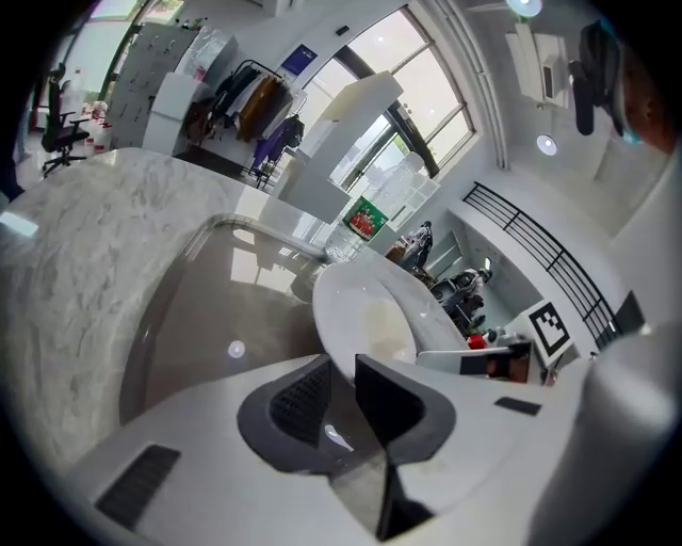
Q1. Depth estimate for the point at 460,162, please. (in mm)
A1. 3089

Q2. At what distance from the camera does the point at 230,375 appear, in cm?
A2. 7.9

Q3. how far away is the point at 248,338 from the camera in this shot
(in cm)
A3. 10.5

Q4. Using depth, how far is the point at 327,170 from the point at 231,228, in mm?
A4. 1485

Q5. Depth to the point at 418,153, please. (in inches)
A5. 115.9

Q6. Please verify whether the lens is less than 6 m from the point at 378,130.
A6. yes

